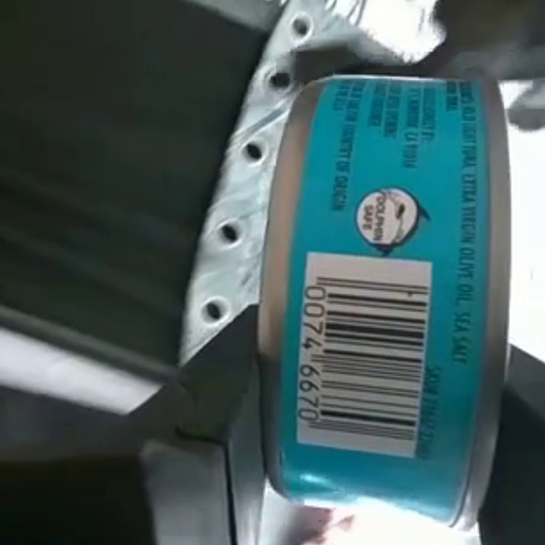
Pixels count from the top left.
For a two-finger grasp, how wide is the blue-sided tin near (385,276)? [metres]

Just about 0.035 metres.

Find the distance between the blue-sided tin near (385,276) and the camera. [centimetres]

I'd say 8.2 centimetres.

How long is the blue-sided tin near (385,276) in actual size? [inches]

Maybe 2.7 inches.

